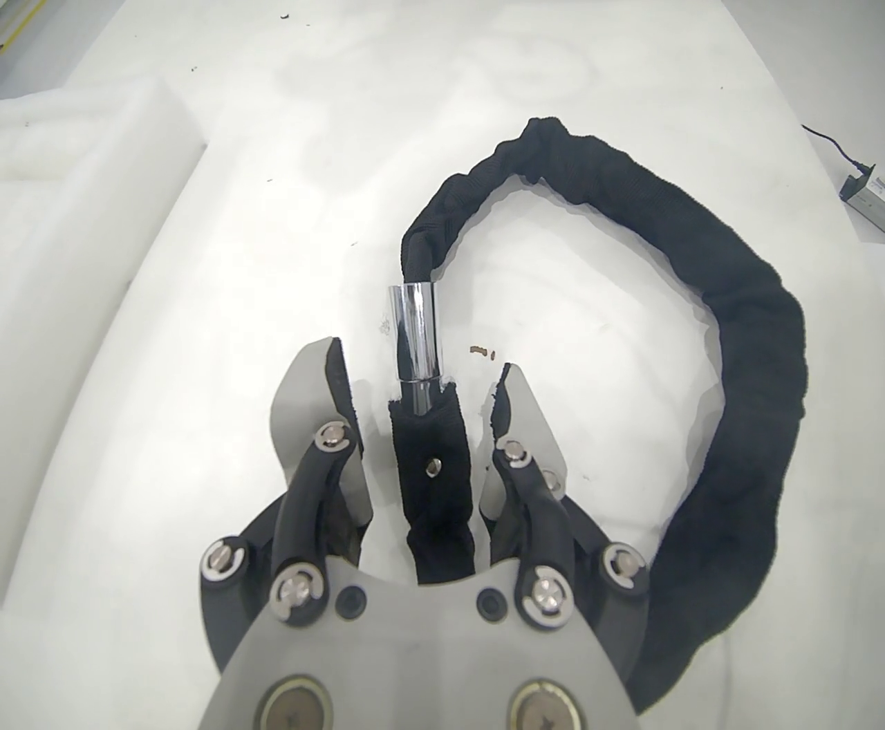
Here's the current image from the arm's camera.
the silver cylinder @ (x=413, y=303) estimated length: 5 centimeters
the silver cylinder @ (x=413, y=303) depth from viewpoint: 12 centimeters
